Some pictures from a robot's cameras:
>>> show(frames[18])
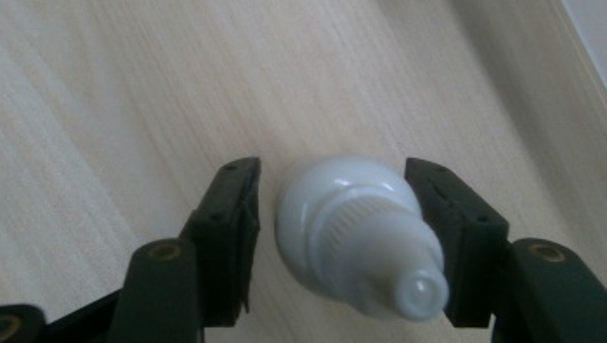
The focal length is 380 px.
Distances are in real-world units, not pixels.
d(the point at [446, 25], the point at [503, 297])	9.3 cm
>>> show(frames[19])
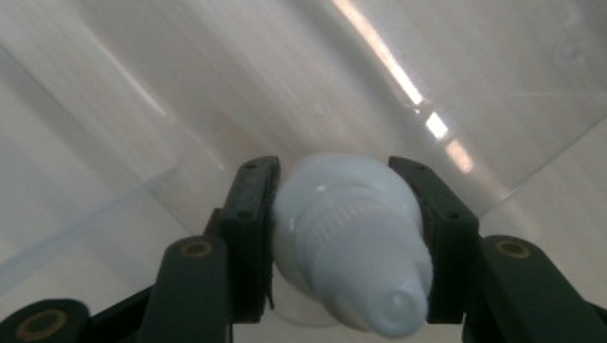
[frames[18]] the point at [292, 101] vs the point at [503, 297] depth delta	5.4 cm
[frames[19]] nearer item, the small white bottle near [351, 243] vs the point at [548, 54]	the small white bottle near [351, 243]
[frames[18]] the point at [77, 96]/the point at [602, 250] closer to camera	the point at [77, 96]
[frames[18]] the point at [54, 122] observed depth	11.8 cm
